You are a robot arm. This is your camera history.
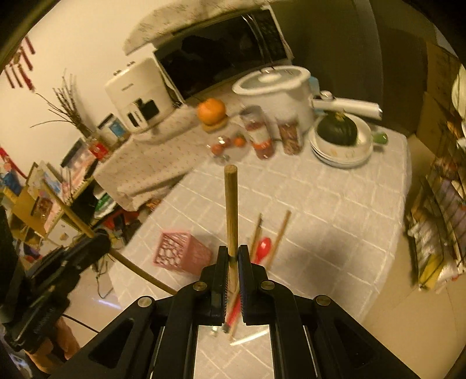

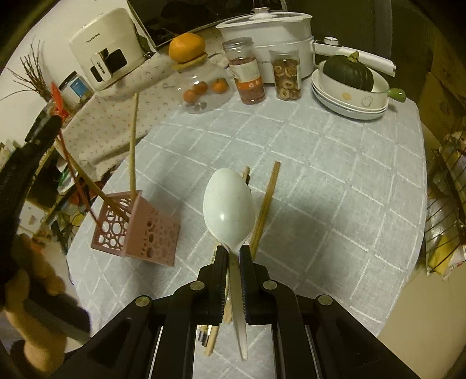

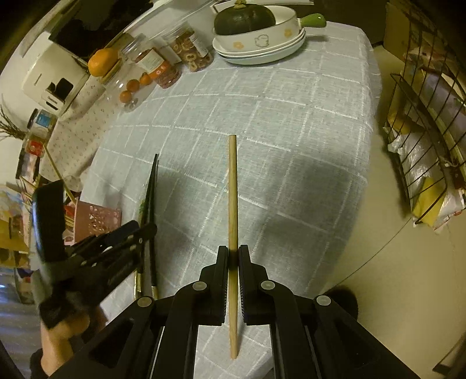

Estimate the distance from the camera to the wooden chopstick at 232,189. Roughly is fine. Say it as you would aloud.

One hundred twenty-nine millimetres.

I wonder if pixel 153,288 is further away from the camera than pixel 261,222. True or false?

True.

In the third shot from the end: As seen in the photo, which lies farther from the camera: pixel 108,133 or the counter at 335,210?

Pixel 108,133.

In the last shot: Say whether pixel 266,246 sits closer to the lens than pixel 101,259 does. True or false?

False.

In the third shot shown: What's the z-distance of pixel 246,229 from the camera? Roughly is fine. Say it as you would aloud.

One hundred ninety-six millimetres.

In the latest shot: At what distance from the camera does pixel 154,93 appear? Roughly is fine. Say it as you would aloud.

Three hundred thirty-seven millimetres.

